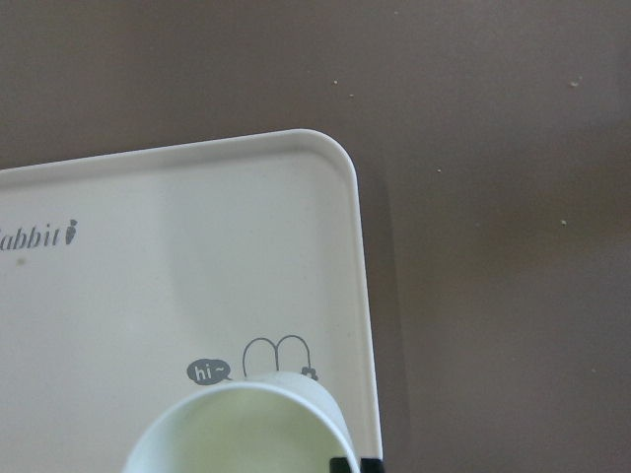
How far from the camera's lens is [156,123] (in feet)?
0.98

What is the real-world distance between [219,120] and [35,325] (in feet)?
0.61

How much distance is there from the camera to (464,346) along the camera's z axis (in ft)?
0.85

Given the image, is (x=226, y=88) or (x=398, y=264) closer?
(x=398, y=264)

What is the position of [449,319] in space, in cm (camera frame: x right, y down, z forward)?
(7.5, 4.8, 26.0)

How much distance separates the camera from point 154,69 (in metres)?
0.30

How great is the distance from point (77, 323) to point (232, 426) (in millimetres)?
153

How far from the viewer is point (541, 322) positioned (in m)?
0.25

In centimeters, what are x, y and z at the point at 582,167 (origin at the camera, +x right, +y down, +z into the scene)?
(14.6, -3.8, 25.1)

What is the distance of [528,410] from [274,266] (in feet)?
0.54

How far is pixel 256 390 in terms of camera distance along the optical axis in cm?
21.3

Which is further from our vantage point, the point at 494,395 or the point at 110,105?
the point at 110,105

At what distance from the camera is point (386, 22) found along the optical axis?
275 mm

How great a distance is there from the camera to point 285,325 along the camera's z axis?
276 millimetres

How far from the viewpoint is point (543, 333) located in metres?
0.25

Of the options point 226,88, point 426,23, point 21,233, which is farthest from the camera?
point 21,233

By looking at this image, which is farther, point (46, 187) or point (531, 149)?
point (46, 187)

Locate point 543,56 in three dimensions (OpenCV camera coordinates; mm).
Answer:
(128, -101, 257)

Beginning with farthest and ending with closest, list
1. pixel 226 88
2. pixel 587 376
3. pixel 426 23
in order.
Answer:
pixel 226 88, pixel 426 23, pixel 587 376

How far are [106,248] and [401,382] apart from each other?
0.20 m

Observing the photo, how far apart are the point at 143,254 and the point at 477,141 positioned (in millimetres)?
218

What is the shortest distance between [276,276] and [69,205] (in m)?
0.15

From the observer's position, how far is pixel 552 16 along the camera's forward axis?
0.26 m
